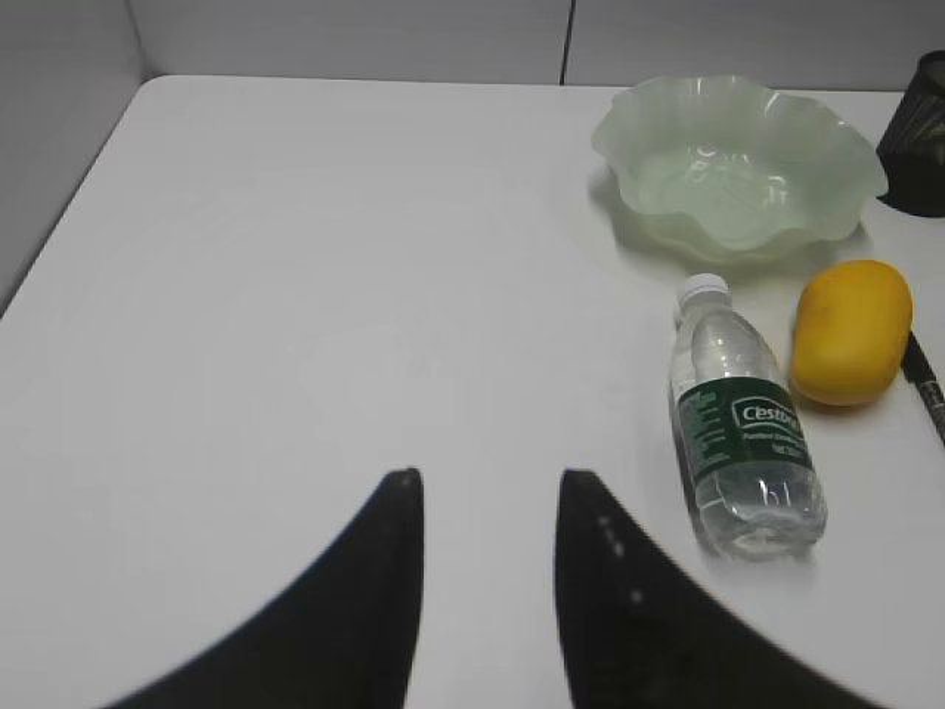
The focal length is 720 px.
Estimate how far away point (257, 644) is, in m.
0.071
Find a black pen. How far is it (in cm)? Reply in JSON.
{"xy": [917, 370], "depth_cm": 46.3}
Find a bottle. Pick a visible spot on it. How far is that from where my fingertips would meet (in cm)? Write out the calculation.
Where the fingertips would meet: at (489, 542), depth ≈ 12.0 cm
Bottle: at (756, 486), depth ≈ 35.3 cm
Forward = object depth − fingertip depth = 35.3 − 12.0 = 23.3 cm
Right of the fingertips ≈ 13.5 cm
Down from the fingertips ≈ 4.1 cm
Total distance = √(forward² + right² + down²) = √(23.3² + 13.5² + 4.1²) = 27.2 cm
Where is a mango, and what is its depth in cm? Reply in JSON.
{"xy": [854, 309], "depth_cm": 43.6}
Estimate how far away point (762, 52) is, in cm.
69.2
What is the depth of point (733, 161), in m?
0.609
